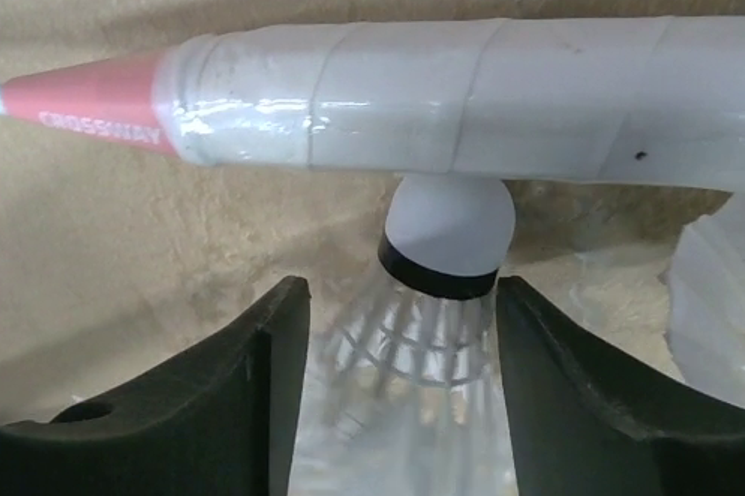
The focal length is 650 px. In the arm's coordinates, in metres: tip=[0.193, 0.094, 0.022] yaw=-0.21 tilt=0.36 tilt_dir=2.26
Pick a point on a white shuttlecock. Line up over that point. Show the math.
White shuttlecock: at (403, 444)
Where the gripper would land: (402, 288)
Gap right in the picture: about 0.007 m
Gap up in the picture: about -0.024 m
Picture right, in the arm's axes = (cos(yaw), sin(yaw)) = (cos(-0.21), sin(-0.21)) = (0.978, -0.208)
Picture up, in the arm's axes = (-sin(yaw), cos(yaw)) = (0.208, 0.978)
Move = gap right * picture right + gap up * picture up = 0.007 * (0.978, -0.208) + (-0.024) * (0.208, 0.978) = (0.002, -0.025) m
Target = tip + move = (0.193, 0.094) + (0.002, -0.025) = (0.195, 0.069) m
Distance to move = sqrt(0.002^2 + (-0.025)^2) = 0.025 m
Lined up before moving (within 0.02 m)? 0.025 >= 0.02, so no
